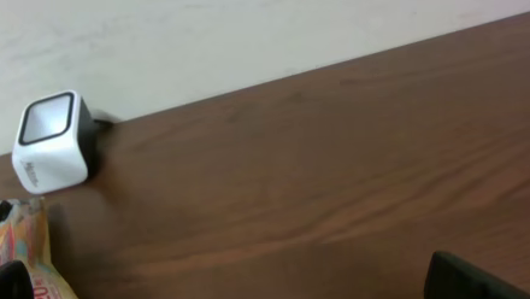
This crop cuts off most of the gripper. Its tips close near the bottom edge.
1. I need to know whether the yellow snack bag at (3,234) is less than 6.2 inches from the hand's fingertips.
No.
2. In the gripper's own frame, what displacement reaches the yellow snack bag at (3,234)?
Left 8.2 inches, down 6.1 inches, forward 9.1 inches.
